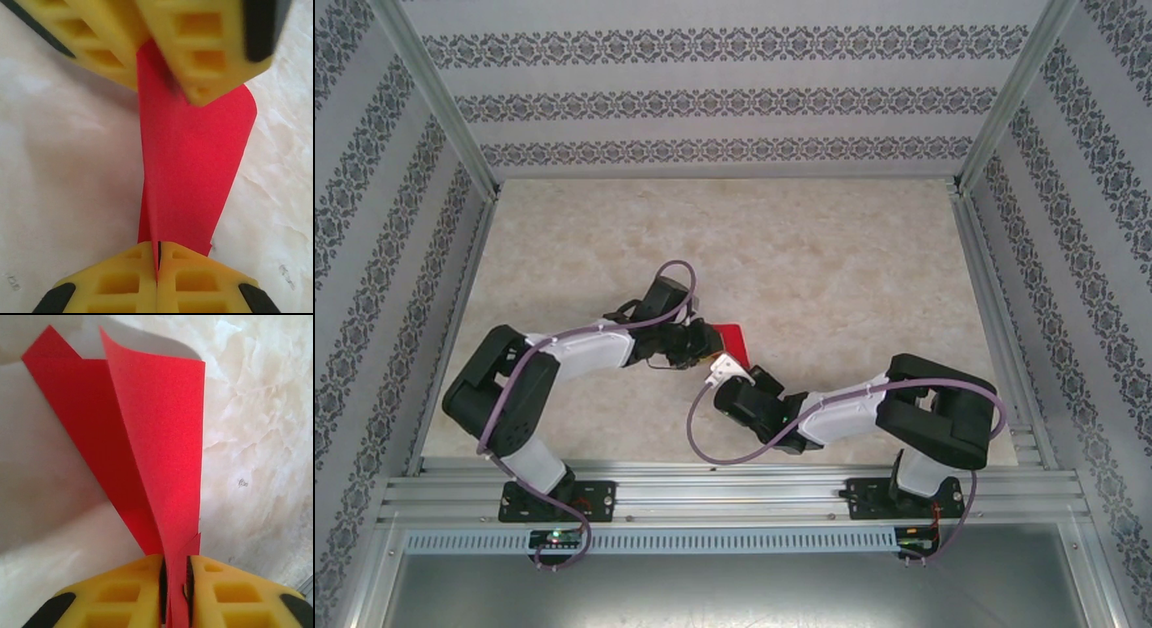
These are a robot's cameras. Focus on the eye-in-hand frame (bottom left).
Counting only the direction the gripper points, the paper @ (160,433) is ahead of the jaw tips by 3.8 cm.
